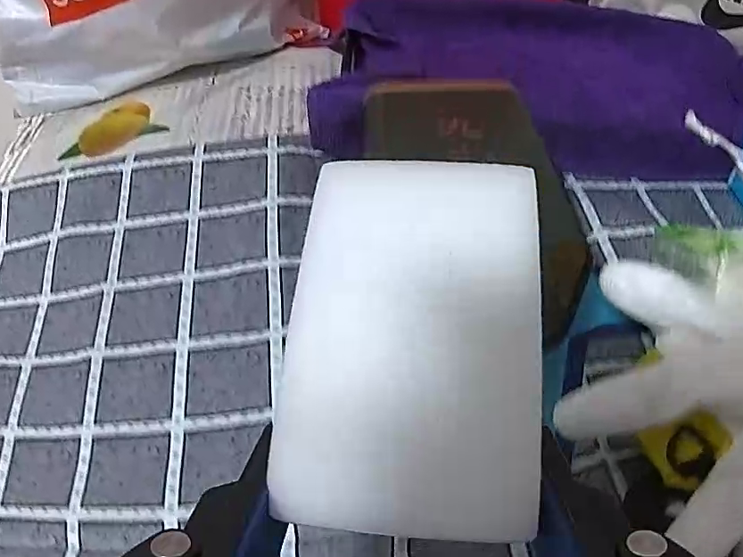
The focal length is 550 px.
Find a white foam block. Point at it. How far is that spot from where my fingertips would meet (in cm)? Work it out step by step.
Where the fingertips would meet: pixel (405, 443), depth ≈ 13.1 cm
White foam block: pixel (416, 341), depth ≈ 10.1 cm
Forward = object depth - fingertip depth = 10.1 - 13.1 = -3.0 cm
Right of the fingertips ≈ 0.2 cm
Down from the fingertips ≈ -2.7 cm
Straight-line distance = √(forward² + right² + down²) = √((-3.0)² + 0.2² + (-2.7)²) = 4.0 cm
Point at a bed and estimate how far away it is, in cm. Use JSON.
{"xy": [60, 306], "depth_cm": 24.0}
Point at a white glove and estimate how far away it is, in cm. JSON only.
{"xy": [711, 386], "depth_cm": 14.7}
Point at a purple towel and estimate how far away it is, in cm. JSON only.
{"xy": [595, 83], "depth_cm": 37.9}
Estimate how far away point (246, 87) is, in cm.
37.8
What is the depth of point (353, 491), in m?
0.09
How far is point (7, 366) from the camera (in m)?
0.22
